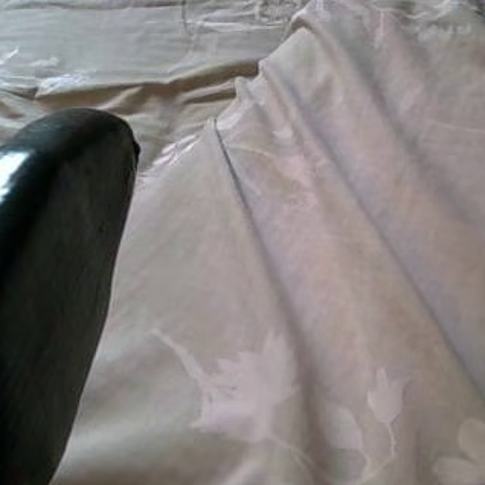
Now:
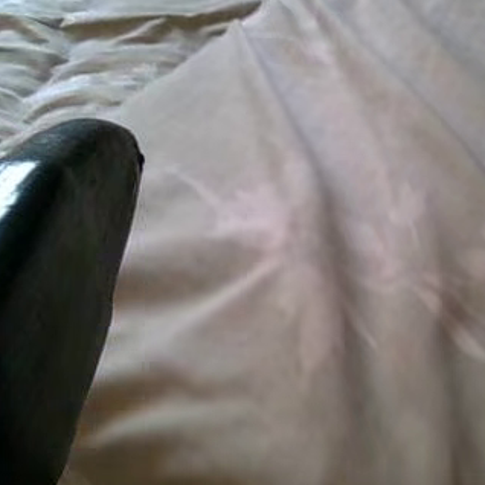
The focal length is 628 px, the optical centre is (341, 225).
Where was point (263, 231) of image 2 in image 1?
[248, 417]
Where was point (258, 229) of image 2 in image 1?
[243, 415]
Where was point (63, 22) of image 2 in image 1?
[37, 91]
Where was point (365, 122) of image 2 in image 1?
[343, 275]
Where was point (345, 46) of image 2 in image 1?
[321, 165]
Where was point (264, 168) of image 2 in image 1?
[245, 333]
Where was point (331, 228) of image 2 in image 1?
[313, 423]
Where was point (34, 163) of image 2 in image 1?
on the gripper
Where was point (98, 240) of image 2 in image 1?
on the gripper
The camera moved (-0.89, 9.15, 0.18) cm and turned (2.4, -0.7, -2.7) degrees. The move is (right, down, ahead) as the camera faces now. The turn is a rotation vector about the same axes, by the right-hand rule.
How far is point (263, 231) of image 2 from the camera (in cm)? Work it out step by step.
In image 1: (248, 417)
Lens distortion: small
Corrected for the turn = (248, 417) rotated by (-2.4, 0.7, 2.7) degrees = (245, 441)
Shift in y = 441 - 231 = 210 px
Pixels from centre = 441 - 225 = 216 px
Depth = (focal length × move down - pixels from centre × move ahead) / shift = (628 × 9.15 - 216 × 0.18) / 210 = (5746.2 - 38.88) / 210 = 5707.32 / 210 = 27.2 cm
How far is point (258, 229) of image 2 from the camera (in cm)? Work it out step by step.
In image 1: (243, 415)
Lens distortion: small
Corrected for the turn = (243, 415) rotated by (-2.4, 0.7, 2.7) degrees = (240, 439)
Shift in y = 439 - 229 = 210 px
Pixels from centre = 439 - 225 = 214 px
Depth = (focal length × move down - pixels from centre × move ahead) / shift = (628 × 9.15 - 214 × 0.18) / 210 = (5746.2 - 38.52) / 210 = 5707.68 / 210 = 27.2 cm
